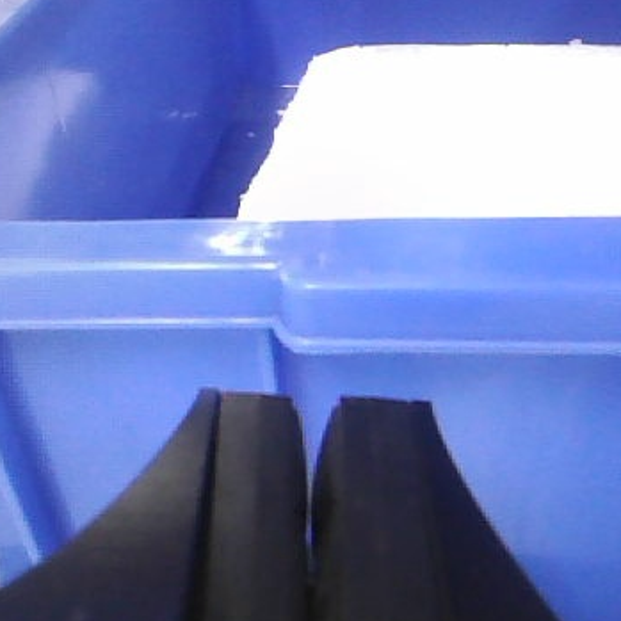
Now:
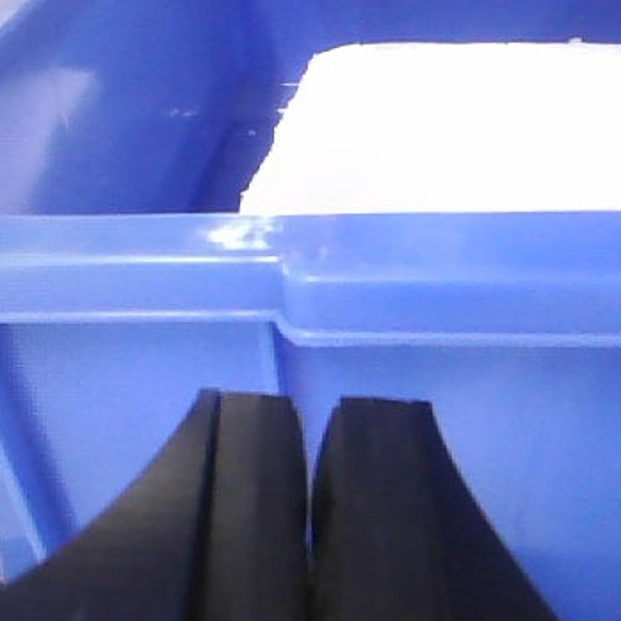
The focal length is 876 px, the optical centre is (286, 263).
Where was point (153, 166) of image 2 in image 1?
[152, 168]
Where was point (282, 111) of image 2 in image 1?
[281, 112]
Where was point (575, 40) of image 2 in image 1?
[576, 41]
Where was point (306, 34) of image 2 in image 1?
[306, 36]
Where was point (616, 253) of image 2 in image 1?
[619, 260]
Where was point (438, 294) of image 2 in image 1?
[439, 301]
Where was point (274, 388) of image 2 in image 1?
[274, 391]
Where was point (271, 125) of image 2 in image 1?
[270, 127]
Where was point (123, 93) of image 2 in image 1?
[122, 95]
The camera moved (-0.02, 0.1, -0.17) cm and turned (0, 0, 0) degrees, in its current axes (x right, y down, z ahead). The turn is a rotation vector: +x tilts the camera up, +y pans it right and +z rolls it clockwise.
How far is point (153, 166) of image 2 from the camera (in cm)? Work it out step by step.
Same point in image 1: (152, 168)
Lens distortion: small
Corrected for the turn = (152, 168) rotated by (0, 0, 0) degrees = (152, 168)
Parallax in y = 168 − 166 = 2 px, too small to triangulate
Depth ≈ 41.6 cm
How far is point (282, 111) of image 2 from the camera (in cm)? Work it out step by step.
Same point in image 1: (281, 112)
Lens distortion: small
Corrected for the turn = (281, 112) rotated by (0, 0, 0) degrees = (281, 112)
Parallax in x = 281 − 282 = -1 px, too small to triangulate
Depth ≈ 59.4 cm
